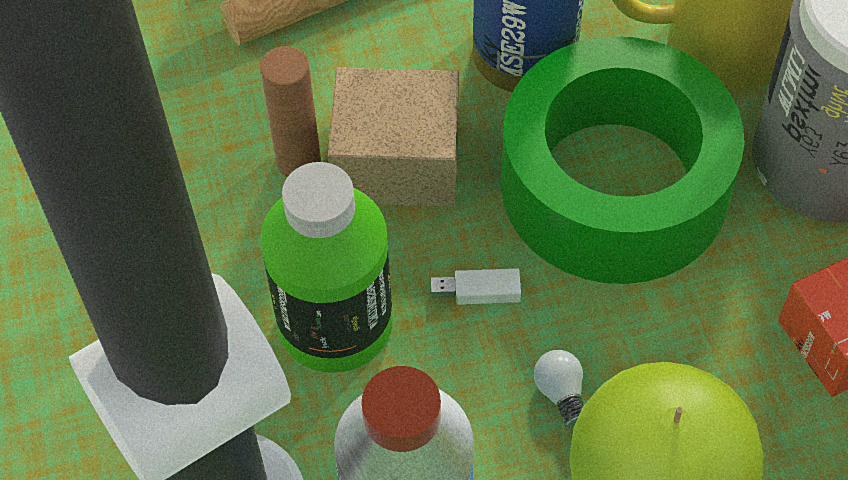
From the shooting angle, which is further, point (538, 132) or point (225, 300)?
point (538, 132)

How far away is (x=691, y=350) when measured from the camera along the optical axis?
2.417 feet

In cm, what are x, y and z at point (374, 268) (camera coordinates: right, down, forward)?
(-2.2, 1.2, 67.3)

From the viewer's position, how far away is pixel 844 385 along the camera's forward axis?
2.350 ft

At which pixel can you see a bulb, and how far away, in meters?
[561,383], 0.707 meters

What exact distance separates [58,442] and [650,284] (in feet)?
0.956

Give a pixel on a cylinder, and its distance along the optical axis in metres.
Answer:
(290, 108), 0.739 metres

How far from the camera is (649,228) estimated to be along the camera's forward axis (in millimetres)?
716

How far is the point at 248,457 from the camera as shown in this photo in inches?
23.67

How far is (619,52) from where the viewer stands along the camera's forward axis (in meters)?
0.770

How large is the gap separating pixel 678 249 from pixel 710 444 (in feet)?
0.439

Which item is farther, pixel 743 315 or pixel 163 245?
pixel 743 315

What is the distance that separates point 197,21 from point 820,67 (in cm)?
34.2

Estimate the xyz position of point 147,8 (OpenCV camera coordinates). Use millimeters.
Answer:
(-152, -127, 851)

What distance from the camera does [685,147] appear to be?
0.781m

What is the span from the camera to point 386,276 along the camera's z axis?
0.697 m

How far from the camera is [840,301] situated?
0.706 metres

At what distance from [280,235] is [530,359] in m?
0.145

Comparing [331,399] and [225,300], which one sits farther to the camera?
[331,399]
